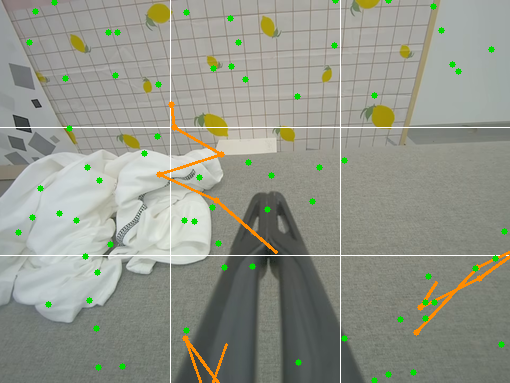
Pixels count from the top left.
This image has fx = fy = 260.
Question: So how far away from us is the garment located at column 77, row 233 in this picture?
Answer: 0.264 m

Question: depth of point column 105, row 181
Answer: 0.292 m

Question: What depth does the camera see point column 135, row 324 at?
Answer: 0.227 m

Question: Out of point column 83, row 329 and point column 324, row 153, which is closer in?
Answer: Point column 83, row 329

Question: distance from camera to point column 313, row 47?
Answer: 0.756 m

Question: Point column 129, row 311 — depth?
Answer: 0.238 m

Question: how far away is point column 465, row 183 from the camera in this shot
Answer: 0.324 m

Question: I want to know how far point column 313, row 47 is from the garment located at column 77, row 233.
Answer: 0.774 m

